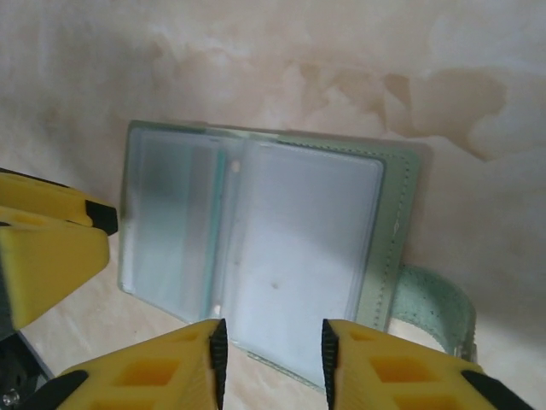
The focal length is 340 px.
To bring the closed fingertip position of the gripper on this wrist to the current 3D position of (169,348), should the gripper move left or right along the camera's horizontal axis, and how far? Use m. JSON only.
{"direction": "left", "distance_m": 0.023}

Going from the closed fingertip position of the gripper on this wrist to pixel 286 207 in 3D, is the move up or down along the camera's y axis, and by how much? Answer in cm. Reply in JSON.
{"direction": "up", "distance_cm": 3.6}

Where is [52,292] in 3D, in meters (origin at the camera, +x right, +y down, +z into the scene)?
(-0.077, 0.029, 0.117)

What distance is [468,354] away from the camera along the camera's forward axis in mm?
112

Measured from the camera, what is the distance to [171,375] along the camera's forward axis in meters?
0.065

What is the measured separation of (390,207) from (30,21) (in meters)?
0.293

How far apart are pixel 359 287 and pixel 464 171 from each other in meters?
0.056

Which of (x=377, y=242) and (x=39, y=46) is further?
(x=39, y=46)

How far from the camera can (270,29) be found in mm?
147

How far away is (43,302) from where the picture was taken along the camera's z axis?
0.114 meters

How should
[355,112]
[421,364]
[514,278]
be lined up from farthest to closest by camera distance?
[355,112] > [514,278] > [421,364]

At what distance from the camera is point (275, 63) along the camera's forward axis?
0.147m

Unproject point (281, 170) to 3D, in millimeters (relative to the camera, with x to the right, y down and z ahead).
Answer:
(4, -16, 144)

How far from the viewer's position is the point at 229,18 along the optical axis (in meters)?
0.158

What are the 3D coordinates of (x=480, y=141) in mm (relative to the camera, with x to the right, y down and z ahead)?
(69, -22, 110)

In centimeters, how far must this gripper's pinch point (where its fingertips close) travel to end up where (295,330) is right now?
5.5

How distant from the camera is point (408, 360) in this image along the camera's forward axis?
0.070 metres

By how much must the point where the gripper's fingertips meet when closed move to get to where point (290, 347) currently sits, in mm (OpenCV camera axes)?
(7, 26, 54)

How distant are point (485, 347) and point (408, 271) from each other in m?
0.035

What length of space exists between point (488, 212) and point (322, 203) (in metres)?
0.057

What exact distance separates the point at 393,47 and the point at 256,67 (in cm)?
6.0

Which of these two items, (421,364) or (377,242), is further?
(377,242)

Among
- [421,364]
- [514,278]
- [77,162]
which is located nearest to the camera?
[421,364]

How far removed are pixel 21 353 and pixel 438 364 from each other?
347 mm

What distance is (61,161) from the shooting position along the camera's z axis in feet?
0.790

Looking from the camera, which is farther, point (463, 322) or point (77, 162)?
point (77, 162)

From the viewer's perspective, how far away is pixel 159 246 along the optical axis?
184 mm
